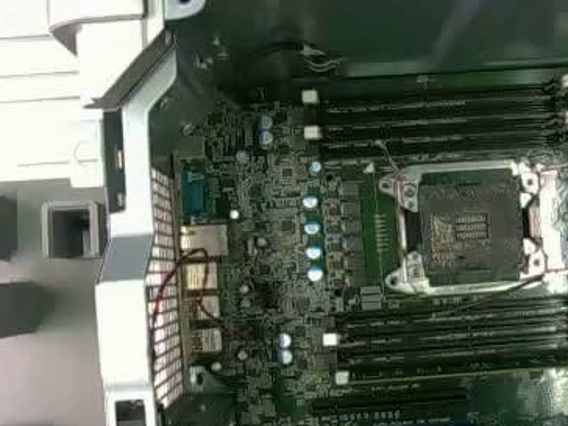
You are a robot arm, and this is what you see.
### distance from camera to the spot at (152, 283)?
22.1 cm.

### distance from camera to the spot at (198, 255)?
33.1 cm.

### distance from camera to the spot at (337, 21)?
27.4 cm.

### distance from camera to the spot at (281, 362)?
34.7 cm.

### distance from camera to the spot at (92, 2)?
21.8 cm.

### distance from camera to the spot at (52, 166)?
38.7 cm.

